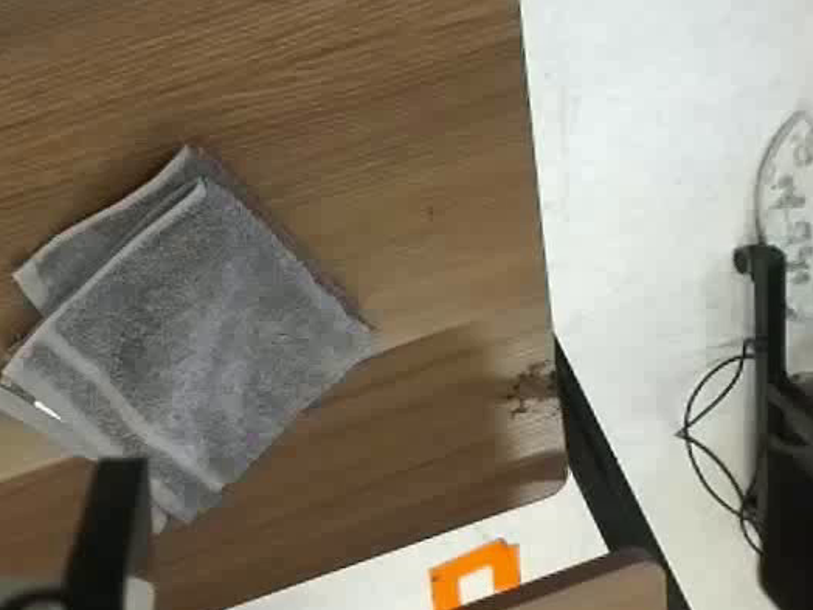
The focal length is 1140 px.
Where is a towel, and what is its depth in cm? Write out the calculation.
Location: (199, 337)
Edge pixels: (58, 443), (276, 231)
Span in pixels = √((276 - 58)² + (443 - 231)²) = 304 px
True span ≈ 18.6 cm
Distance from the camera = focal length × true span / span in pixels = 1140 × 18.6 / 304 = 69.8 cm
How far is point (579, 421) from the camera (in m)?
0.78
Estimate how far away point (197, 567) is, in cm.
76.5
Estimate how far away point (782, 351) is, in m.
1.68
